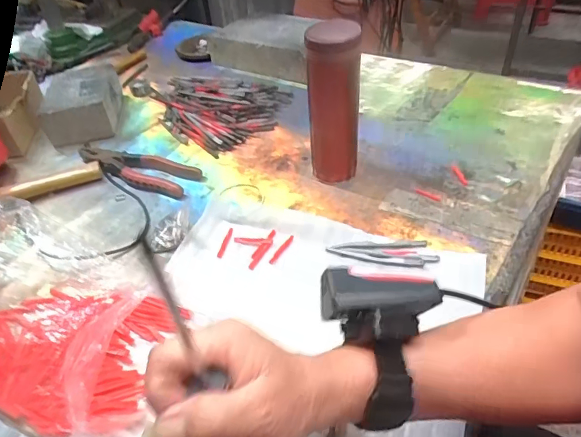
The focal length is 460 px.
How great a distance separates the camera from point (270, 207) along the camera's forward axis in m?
0.554

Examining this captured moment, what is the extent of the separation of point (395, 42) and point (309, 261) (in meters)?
1.388

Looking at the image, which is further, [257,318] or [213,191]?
[213,191]

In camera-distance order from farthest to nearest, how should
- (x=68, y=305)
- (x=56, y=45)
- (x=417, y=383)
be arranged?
(x=56, y=45), (x=68, y=305), (x=417, y=383)

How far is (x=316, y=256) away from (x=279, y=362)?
26.2cm

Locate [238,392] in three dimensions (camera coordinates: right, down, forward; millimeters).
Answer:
(-24, 82, 215)

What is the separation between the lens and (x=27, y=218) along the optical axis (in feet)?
1.517

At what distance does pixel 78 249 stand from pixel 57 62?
2.157 ft

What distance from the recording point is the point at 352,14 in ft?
4.882

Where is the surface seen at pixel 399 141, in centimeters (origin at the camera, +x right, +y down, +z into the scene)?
(15.6, -11.0, 64.9)

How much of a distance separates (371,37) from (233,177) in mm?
1176

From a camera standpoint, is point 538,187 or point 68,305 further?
point 538,187

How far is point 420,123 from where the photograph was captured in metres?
0.672

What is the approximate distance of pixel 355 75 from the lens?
0.505m

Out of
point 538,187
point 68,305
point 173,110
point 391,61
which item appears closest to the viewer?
point 68,305

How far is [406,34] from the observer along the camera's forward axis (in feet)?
7.394

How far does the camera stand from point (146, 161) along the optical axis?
652 mm

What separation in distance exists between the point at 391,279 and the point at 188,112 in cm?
53.8

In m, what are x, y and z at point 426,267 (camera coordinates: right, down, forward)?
(0.140, 0.050, 0.470)

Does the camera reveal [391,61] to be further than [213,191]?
Yes

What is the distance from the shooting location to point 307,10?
4.783 feet

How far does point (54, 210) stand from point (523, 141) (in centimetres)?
62.8

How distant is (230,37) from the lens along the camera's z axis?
2.889 feet
